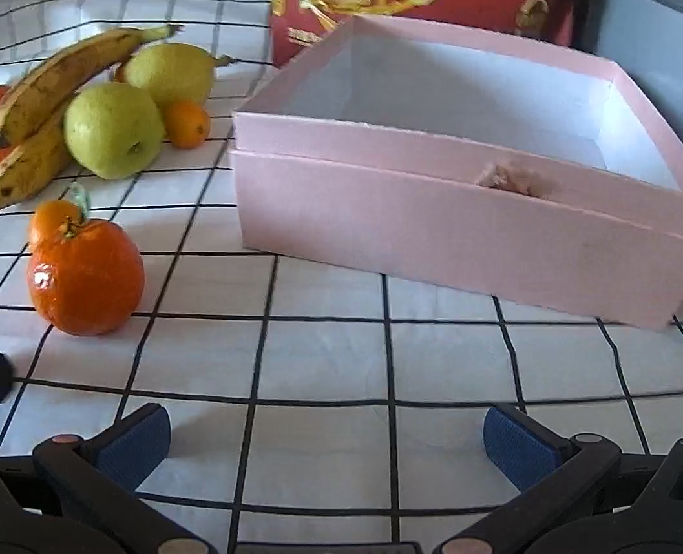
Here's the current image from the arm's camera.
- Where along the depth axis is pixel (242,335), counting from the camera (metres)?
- 0.179 m.
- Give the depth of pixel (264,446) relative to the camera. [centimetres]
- 14.5 cm.
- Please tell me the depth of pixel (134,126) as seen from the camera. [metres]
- 0.239 m.
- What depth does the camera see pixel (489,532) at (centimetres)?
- 5.9 cm.
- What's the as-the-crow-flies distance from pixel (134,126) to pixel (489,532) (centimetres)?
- 25.5 cm.
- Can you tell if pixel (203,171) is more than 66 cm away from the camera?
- Nope.
